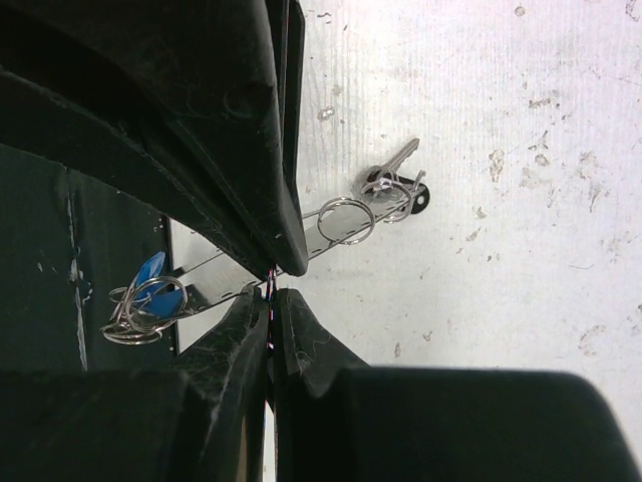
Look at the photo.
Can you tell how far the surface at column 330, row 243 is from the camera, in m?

0.302 metres

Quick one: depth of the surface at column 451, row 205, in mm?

312 millimetres

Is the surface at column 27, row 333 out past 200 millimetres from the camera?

yes

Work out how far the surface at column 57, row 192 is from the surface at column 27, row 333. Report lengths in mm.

103 millimetres

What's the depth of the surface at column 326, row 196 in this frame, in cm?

30.0 centimetres

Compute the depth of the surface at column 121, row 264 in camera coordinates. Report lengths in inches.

11.3 inches

